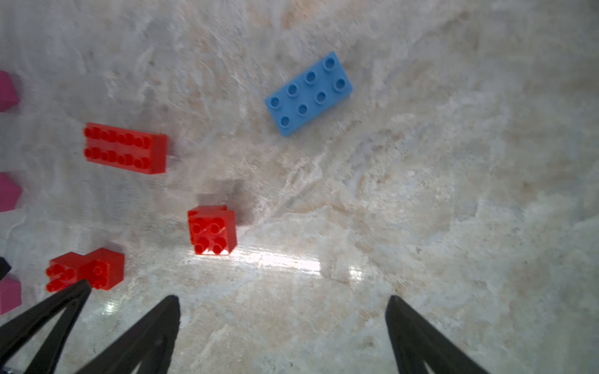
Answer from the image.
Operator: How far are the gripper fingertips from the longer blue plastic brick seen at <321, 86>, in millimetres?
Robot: About 144 mm.
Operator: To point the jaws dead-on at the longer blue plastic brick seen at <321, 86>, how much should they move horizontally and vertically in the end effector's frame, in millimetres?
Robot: The gripper should go 25 mm right and 80 mm up.
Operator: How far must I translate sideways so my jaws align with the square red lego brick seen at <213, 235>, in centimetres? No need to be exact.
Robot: 6 cm left, more or less.
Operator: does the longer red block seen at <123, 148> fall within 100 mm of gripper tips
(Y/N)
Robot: N
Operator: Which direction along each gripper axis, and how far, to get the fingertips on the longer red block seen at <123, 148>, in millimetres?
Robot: Measured from the fingertips in the gripper frame, the longer red block seen at <123, 148> lies 139 mm left, 36 mm up and 108 mm forward.
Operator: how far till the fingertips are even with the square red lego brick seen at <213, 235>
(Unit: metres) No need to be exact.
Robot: 0.08 m forward.
